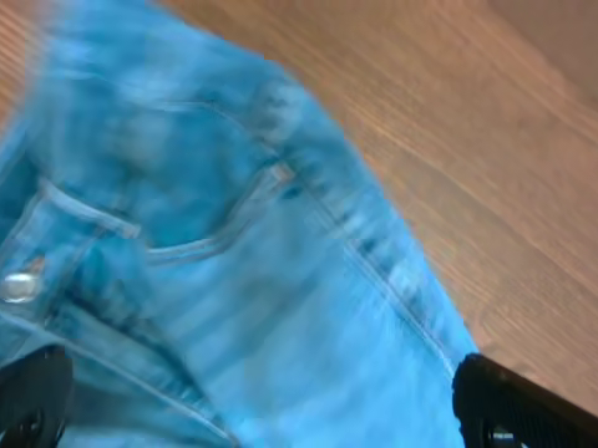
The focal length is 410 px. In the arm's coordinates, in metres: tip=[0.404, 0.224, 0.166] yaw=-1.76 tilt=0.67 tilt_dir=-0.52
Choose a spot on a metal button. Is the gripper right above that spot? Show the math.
Metal button: at (19, 286)
Going straight down, the gripper lands at: (197, 322)
Offset right in the image ~ -0.103 m
Offset up in the image ~ 0.020 m
Image right, in the arm's axes = (cos(yaw), sin(yaw)) = (cos(-1.76), sin(-1.76)) = (-0.188, -0.982)
Image up, in the arm's axes = (-sin(yaw), cos(yaw)) = (0.982, -0.188)
Move = offset right * image right + offset up * image up = -0.103 * (-0.188, -0.982) + 0.020 * (0.982, -0.188) = (0.039, 0.097) m
Goal = tip + move = (0.404, 0.224) + (0.039, 0.097) = (0.443, 0.321) m
Distance to move = sqrt(0.039**2 + 0.097**2) = 0.105 m
Lined up (within 0.02 m)? 0.105 >= 0.02, so no
